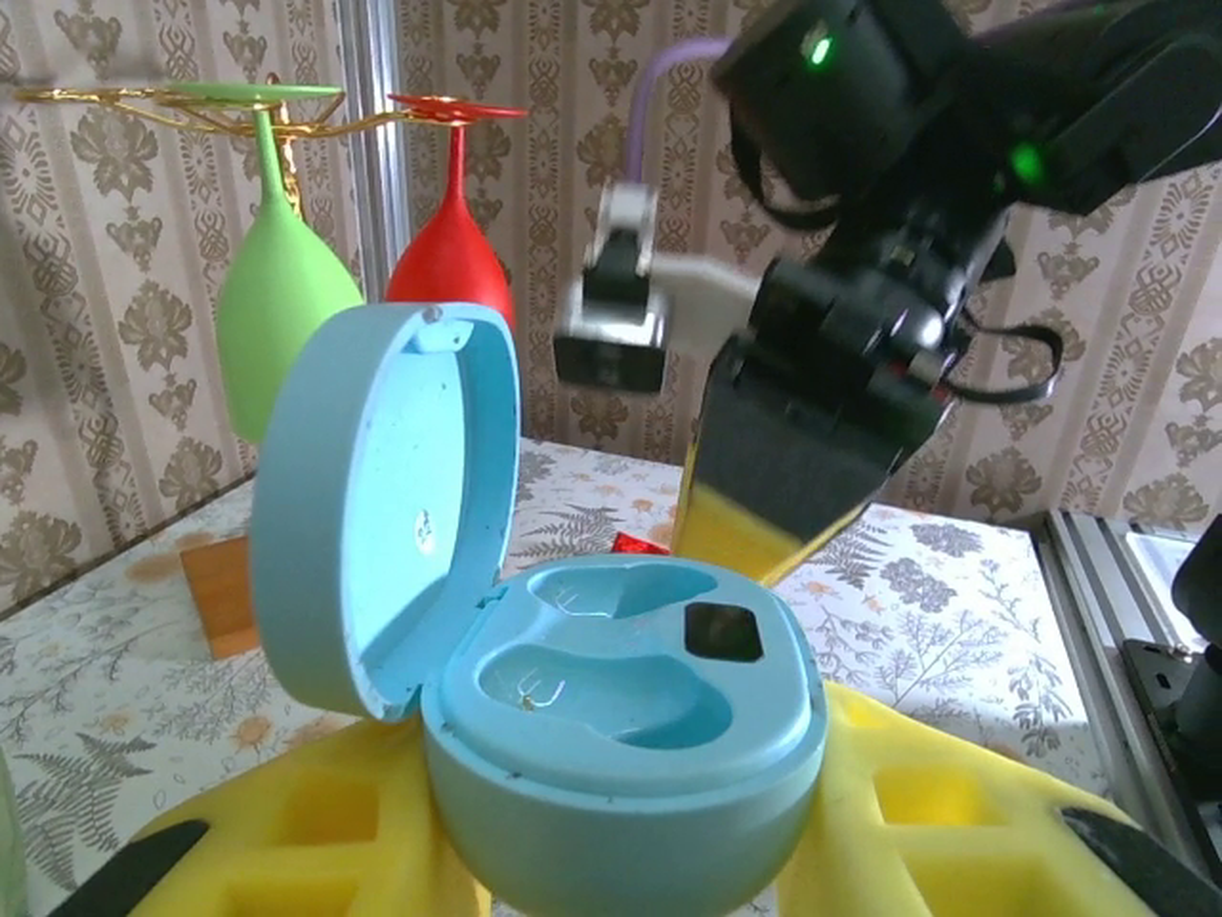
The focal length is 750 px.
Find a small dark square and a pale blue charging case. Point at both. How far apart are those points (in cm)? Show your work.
Small dark square: pixel (718, 631), depth ≈ 8.2 cm
Pale blue charging case: pixel (621, 705), depth ≈ 7.3 cm
Offset in the image plane ≈ 1.2 cm
Depth offset = 8.2 - 7.3 = 0.9 cm
Straight-line distance = sqrt(offset in the image plane^2 + depth offset^2) = sqrt(1.2^2 + 0.9^2) = 1.5 cm
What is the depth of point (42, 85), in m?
0.488
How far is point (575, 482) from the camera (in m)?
0.727
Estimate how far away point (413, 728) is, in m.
0.074
